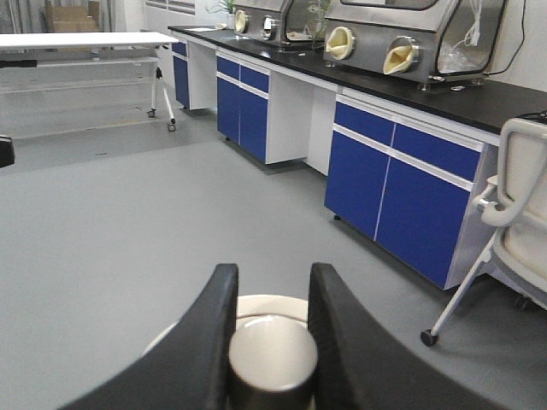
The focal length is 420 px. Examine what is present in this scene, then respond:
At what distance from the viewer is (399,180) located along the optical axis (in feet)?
5.79

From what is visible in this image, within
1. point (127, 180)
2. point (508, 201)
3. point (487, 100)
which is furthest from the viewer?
point (127, 180)

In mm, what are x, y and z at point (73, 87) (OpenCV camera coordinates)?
(-1457, -756, 3135)

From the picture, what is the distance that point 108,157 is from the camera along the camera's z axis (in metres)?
2.88

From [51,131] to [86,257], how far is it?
1849 millimetres

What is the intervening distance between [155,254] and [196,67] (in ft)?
7.08

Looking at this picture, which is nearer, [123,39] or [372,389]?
[372,389]

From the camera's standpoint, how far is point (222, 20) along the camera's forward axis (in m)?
3.68

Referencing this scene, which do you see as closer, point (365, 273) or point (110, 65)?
point (365, 273)

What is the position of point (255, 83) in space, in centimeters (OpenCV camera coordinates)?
(-10.4, -66.4, 262.0)

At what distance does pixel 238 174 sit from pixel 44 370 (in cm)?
162.4

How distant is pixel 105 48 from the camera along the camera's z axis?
316.0 cm

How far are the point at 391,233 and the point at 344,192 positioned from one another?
0.34 m

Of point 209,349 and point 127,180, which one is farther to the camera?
point 127,180

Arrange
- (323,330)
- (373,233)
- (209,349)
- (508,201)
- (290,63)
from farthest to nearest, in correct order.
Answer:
1. (290,63)
2. (373,233)
3. (508,201)
4. (323,330)
5. (209,349)

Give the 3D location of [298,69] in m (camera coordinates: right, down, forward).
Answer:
(0.140, -0.632, 2.213)

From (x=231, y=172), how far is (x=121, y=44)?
133.1 centimetres

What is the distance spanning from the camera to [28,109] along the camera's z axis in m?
3.16

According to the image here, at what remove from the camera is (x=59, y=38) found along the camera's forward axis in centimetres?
302.7

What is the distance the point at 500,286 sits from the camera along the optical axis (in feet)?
5.95

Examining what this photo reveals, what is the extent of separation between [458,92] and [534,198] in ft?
2.80

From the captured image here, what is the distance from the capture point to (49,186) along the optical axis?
2443mm

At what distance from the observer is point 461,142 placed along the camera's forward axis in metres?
1.46
